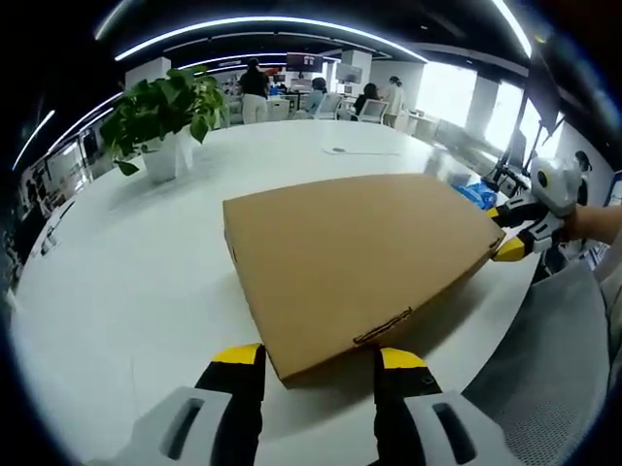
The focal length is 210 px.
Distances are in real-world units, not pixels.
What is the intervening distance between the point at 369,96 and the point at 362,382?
3329 mm

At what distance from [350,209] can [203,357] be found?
0.632ft

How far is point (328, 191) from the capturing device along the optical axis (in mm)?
182

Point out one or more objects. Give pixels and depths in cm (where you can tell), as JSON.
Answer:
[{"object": "potted plant", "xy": [165, 122]}, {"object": "shoe box", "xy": [351, 262], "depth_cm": 12.5}, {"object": "white round table", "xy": [126, 282]}]

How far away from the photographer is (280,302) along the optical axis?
0.10m

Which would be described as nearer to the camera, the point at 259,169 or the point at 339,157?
the point at 259,169

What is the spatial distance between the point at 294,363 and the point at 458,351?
0.20 meters

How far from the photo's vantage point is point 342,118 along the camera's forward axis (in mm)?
2698

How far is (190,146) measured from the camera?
1.390 feet

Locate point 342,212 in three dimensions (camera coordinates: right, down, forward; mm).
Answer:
(18, -33, 161)

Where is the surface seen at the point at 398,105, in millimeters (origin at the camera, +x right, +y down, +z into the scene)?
(1350, -2560, 2655)

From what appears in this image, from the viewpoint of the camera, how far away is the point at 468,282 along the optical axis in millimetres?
245

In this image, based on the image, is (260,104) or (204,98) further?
(260,104)

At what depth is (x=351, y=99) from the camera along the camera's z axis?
109.24 inches

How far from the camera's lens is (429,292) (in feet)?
0.37

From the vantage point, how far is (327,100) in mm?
2101

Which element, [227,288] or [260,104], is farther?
[260,104]

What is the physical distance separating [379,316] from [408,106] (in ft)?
17.98
